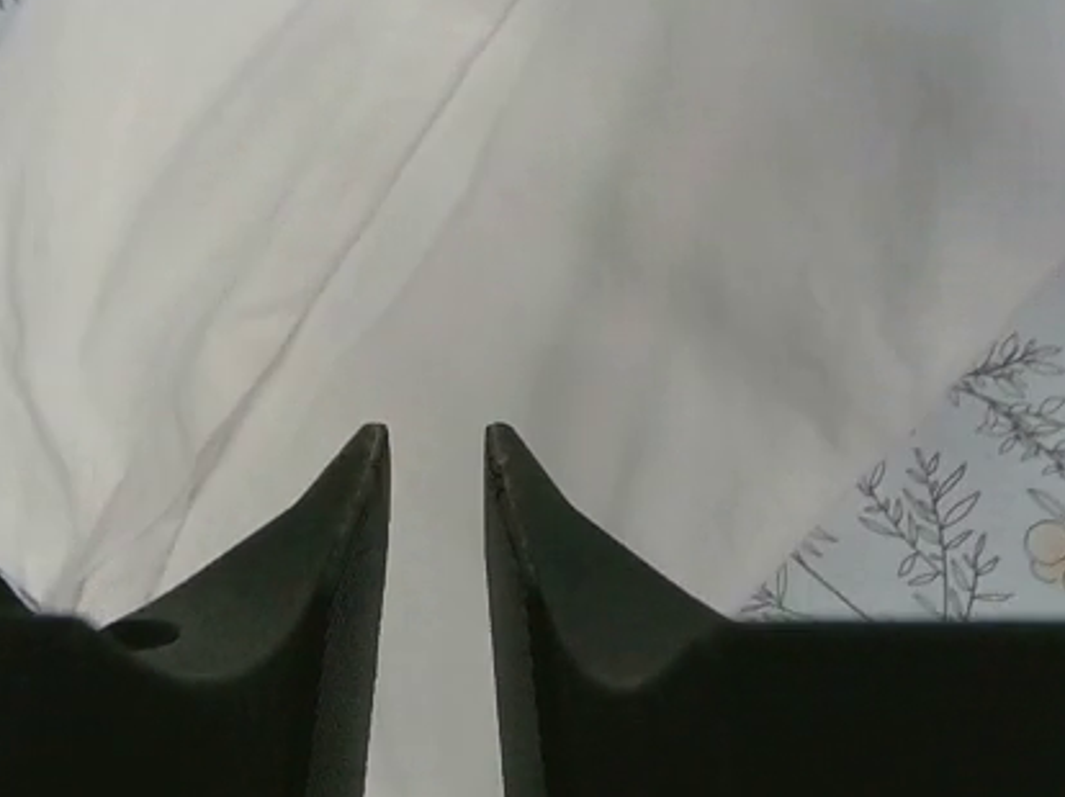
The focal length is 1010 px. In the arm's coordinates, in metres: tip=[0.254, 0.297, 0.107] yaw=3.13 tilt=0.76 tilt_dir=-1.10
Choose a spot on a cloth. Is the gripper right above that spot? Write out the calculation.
Cloth: pixel (605, 70)
Spot straight below the gripper: (599, 320)
Offset right in the picture ≈ 0.000 m
Offset up in the picture ≈ 0.055 m
Picture right, in the arm's axes = (cos(yaw), sin(yaw)) = (cos(3.13), sin(3.13)) = (-1.000, 0.012)
Picture up, in the arm's axes = (-sin(yaw), cos(yaw)) = (-0.012, -1.000)
Move = offset right × picture right + offset up × picture up = 0.000 × (-1.000, 0.012) + 0.055 × (-0.012, -1.000) = (-0.001, -0.055) m
Goal = tip + move = (0.254, 0.297) + (-0.001, -0.055) = (0.253, 0.242) m
Length of the move = √((-0.001)² + (-0.055)²) = 0.055 m
Lined up (within 0.02 m)? 0.055 ≥ 0.02, so no
